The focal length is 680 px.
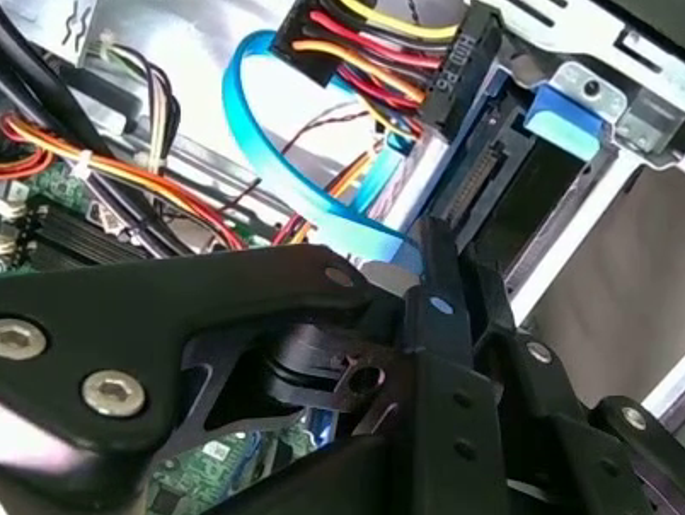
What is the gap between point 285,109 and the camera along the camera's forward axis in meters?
0.315

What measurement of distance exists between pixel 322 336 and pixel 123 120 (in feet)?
0.791

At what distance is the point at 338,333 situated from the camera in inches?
4.39

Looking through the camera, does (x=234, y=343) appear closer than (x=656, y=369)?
Yes

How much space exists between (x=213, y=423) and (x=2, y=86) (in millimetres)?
152

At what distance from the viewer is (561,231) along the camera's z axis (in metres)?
0.162

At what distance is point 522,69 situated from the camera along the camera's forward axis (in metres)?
0.147

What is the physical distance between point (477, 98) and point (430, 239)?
0.118 feet

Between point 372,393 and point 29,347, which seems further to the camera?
point 372,393

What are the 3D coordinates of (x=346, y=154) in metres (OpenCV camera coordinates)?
(0.003, -0.048, 0.319)

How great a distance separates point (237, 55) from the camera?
175 millimetres

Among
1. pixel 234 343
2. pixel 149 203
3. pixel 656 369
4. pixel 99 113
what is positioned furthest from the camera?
pixel 99 113

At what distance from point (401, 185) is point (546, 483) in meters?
0.103

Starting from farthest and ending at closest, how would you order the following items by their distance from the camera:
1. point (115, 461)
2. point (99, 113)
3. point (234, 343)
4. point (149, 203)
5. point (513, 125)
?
1. point (99, 113)
2. point (149, 203)
3. point (513, 125)
4. point (234, 343)
5. point (115, 461)

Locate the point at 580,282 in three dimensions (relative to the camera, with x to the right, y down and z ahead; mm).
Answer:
(106, 11, 294)

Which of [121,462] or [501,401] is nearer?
[121,462]

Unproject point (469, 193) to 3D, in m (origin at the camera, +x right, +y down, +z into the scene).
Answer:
(0.031, -0.015, 0.163)

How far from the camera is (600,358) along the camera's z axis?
0.242m

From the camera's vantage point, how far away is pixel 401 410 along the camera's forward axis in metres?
0.090

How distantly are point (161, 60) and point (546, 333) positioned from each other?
0.697 ft

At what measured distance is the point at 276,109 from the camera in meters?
0.315

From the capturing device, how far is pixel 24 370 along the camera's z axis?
7.2 cm

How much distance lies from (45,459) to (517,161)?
0.122m
